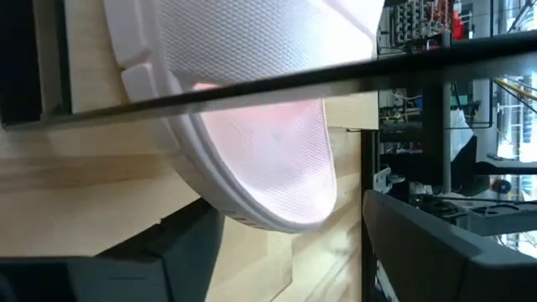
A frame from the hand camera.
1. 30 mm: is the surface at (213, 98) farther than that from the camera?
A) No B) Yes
B
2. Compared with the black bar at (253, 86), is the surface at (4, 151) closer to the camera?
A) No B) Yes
A
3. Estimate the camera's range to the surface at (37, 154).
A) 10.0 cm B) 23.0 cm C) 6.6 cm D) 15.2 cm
A
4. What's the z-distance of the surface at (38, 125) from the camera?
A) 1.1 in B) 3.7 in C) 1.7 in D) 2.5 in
B
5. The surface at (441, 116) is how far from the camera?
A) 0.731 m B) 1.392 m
A
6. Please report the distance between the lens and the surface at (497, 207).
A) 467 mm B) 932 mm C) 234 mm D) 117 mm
A
